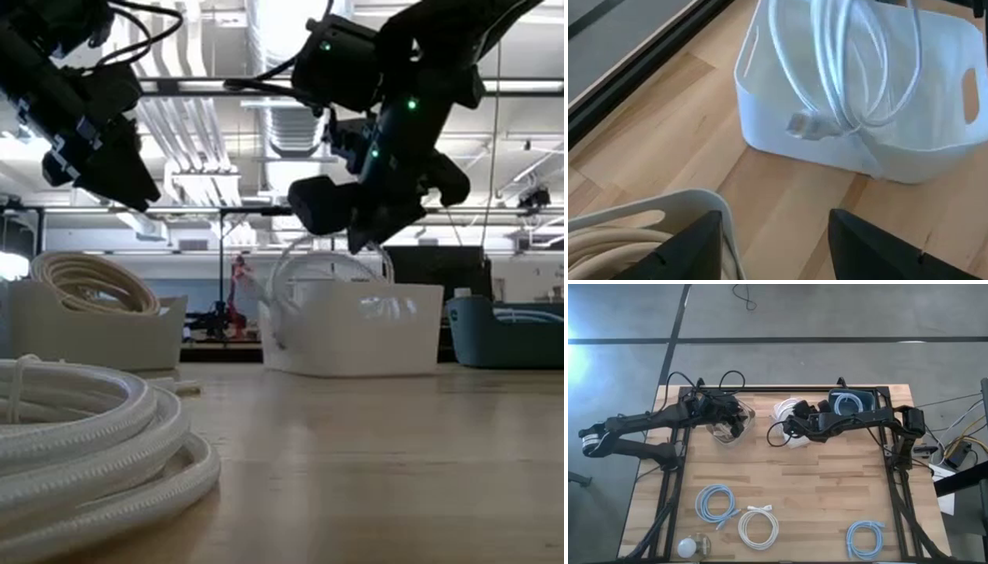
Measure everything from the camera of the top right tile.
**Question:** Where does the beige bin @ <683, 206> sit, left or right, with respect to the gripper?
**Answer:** Left

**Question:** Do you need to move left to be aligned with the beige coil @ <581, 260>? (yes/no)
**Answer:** Yes

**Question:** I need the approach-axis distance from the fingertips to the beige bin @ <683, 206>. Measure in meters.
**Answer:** About 0.097 m

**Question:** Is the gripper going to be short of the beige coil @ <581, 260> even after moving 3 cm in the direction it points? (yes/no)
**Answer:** Yes

